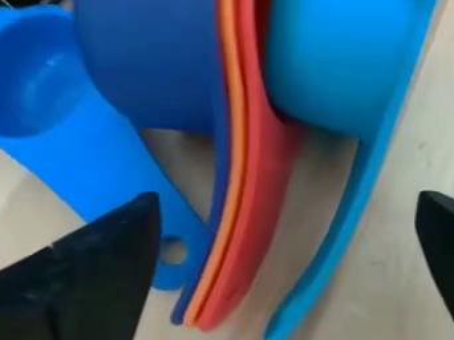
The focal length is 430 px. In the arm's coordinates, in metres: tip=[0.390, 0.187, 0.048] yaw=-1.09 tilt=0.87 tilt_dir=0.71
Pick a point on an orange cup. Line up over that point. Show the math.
Orange cup: at (235, 96)
Spot straight below the gripper: (312, 249)
Error right in the image ≈ -0.011 m
Error up in the image ≈ 0.028 m
Image right, in the arm's axes = (cos(yaw), sin(yaw)) = (cos(-1.09), sin(-1.09)) = (0.462, -0.887)
Image up, in the arm's axes = (-sin(yaw), cos(yaw)) = (0.887, 0.462)
Move = error right × image right + error up × image up = -0.011 × (0.462, -0.887) + 0.028 × (0.887, 0.462) = (0.020, 0.023) m
Goal = tip + move = (0.390, 0.187) + (0.020, 0.023) = (0.410, 0.210) m
Distance to move = √(0.020² + 0.023²) = 0.030 m
Lined up to begin with (within 0.02 m)? 0.030 ≥ 0.02, so no
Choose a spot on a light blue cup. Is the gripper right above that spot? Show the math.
Light blue cup: at (351, 15)
Spot straight below the gripper: (312, 249)
Error right in the image ≈ 0.021 m
Error up in the image ≈ 0.045 m
Image right, in the arm's axes = (cos(yaw), sin(yaw)) = (cos(-1.09), sin(-1.09)) = (0.462, -0.887)
Image up, in the arm's axes = (-sin(yaw), cos(yaw)) = (0.887, 0.462)
Move = error right × image right + error up × image up = 0.021 × (0.462, -0.887) + 0.045 × (0.887, 0.462) = (0.050, 0.002) m
Goal = tip + move = (0.390, 0.187) + (0.050, 0.002) = (0.440, 0.189) m
Distance to move = √(0.050² + 0.002²) = 0.050 m
Lined up (within 0.02 m)? 0.050 ≥ 0.02, so no
